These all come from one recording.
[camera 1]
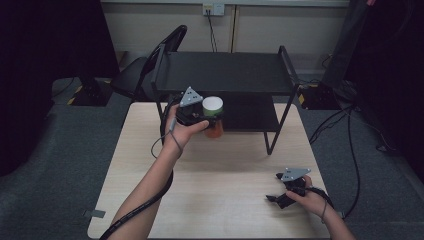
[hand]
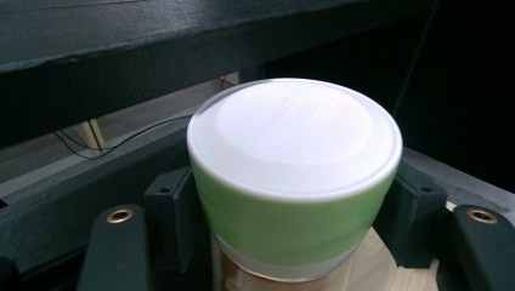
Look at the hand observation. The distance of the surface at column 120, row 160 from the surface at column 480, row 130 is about 0.53 m.
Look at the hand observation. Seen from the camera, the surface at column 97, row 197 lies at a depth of 0.24 m.
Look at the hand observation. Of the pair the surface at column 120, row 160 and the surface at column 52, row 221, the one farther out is the surface at column 120, row 160.
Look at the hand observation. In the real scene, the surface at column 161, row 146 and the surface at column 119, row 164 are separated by 0.05 m, point to point.
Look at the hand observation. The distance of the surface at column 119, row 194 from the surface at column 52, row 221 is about 0.05 m.
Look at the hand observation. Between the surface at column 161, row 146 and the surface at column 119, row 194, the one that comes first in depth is the surface at column 119, row 194.
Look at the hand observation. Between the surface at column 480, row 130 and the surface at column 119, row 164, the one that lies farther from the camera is the surface at column 480, row 130.
